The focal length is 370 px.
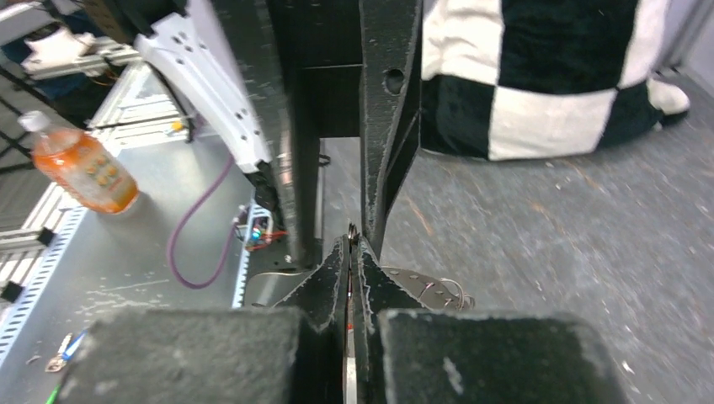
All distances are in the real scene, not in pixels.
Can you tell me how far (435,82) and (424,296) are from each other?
0.347 meters

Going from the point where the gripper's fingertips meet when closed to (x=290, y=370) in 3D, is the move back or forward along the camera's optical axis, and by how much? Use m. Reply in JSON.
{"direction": "back", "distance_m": 0.116}

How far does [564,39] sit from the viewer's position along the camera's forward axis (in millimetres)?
460

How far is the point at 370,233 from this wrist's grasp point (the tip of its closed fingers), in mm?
9

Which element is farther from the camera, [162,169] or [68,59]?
[68,59]

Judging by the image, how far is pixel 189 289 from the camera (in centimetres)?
54.9

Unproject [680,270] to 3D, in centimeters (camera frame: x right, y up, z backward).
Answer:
(41.5, -8.6, -46.0)

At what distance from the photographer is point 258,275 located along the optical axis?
53.9 cm

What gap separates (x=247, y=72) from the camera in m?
0.139

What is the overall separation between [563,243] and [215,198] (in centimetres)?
57.4

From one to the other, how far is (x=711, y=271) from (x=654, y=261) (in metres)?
0.058

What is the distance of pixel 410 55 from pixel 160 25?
0.377m

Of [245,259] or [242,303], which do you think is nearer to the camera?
[242,303]

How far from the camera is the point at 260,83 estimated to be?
0.140 metres

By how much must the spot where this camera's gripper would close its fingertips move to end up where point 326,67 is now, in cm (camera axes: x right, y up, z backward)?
(-1.2, 7.8, -1.5)

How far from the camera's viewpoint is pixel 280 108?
14.3cm

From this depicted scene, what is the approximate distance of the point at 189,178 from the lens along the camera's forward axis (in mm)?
709

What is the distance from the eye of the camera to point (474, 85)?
550mm

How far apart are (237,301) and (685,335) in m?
0.560

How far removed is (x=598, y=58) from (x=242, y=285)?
0.578m

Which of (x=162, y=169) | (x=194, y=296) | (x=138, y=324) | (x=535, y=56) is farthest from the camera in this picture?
(x=162, y=169)

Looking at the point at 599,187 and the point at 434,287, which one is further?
the point at 599,187

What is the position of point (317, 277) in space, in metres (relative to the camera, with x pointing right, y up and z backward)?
(-0.010, -0.020, -0.100)

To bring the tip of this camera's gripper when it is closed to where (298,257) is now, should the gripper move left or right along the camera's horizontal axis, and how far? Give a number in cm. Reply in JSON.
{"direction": "left", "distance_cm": 2.3}

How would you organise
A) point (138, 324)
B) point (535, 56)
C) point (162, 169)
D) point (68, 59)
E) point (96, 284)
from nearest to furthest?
point (138, 324)
point (535, 56)
point (96, 284)
point (162, 169)
point (68, 59)

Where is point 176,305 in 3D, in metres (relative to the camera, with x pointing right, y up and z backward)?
(-0.264, -0.152, -0.535)

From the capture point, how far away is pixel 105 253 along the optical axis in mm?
619
